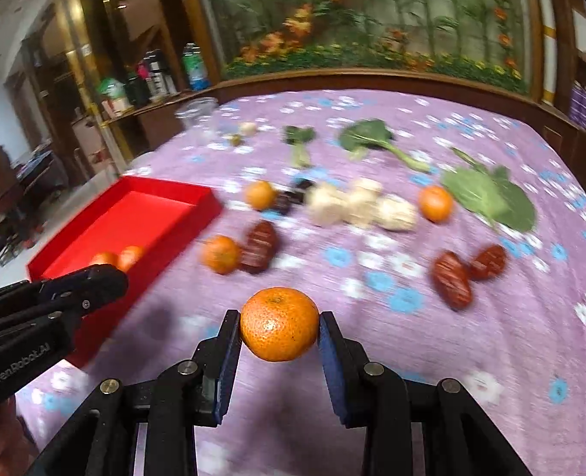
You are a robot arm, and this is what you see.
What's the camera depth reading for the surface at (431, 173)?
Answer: About 29.8 centimeters.
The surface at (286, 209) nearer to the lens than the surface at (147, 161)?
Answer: Yep.
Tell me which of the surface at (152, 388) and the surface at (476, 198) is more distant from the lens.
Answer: The surface at (476, 198).
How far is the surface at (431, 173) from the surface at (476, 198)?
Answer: About 7.3 centimeters.
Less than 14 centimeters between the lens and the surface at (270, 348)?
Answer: Yep.
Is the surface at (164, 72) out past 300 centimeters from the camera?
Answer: Nope.
